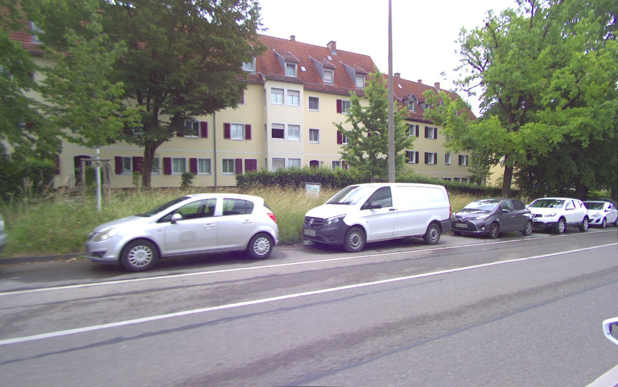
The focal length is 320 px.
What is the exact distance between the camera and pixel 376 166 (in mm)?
15900

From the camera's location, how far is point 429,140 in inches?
1495

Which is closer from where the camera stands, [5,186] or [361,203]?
[361,203]

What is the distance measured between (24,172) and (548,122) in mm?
30085

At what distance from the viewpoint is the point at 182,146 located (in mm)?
25053

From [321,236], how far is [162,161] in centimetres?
2018

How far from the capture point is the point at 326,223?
8.42m

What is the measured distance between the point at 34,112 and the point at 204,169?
14.8 metres

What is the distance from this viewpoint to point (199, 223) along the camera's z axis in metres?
6.63

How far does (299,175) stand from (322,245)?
12746 millimetres

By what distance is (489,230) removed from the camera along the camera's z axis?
12.2 metres

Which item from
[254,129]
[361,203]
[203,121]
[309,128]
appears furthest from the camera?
[309,128]

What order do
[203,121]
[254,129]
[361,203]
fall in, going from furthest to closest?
1. [254,129]
2. [203,121]
3. [361,203]

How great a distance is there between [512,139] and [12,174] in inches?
1052

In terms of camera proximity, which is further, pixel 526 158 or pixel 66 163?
pixel 526 158

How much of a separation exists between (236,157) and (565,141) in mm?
25559

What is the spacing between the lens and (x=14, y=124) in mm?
10967

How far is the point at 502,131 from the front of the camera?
800 inches

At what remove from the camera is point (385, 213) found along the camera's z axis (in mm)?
9105

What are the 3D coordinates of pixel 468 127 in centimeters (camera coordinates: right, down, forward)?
(1050, -436, 2115)

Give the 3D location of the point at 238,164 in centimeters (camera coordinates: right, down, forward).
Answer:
(-616, -254, 2694)

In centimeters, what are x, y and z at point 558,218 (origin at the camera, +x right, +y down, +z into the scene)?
(1125, 100, 1444)

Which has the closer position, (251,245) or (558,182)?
(251,245)
